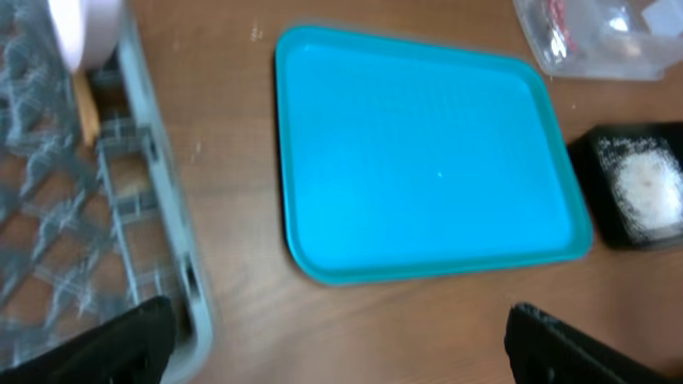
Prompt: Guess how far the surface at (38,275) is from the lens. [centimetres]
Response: 26.8 centimeters

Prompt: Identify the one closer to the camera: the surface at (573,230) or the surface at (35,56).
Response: the surface at (35,56)

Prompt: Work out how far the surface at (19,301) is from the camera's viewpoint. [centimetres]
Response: 25.9 centimeters

